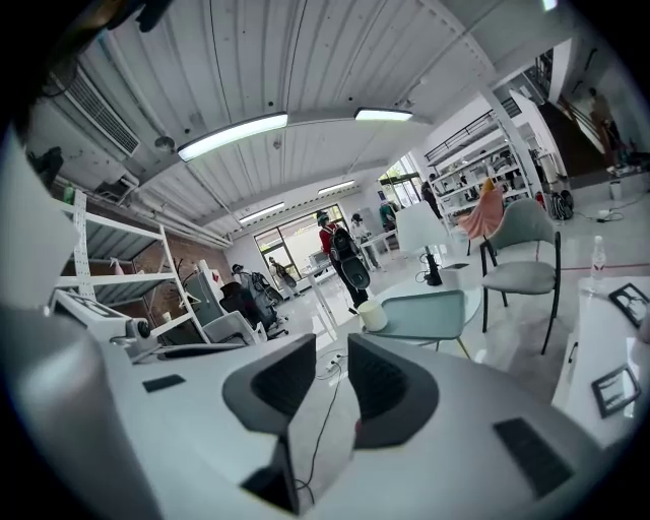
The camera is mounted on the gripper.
Query: Give me the range from the camera to point (250, 304). Write numbers in words.
Result: One hundred eighty-six centimetres.
Query: Depth to point (200, 153), please. Write numbers in words.
Result: One hundred sixteen centimetres.
Query: Does point (290, 254) or point (388, 282) sit farther from the camera?
Result: Point (290, 254).
